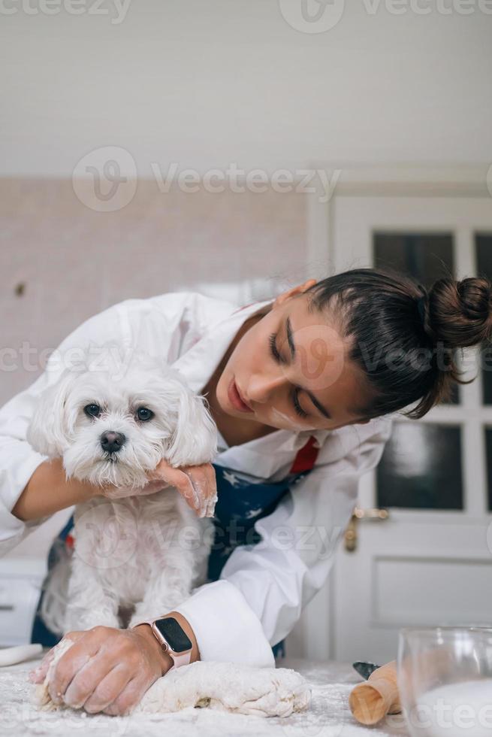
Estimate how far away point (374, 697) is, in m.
0.699
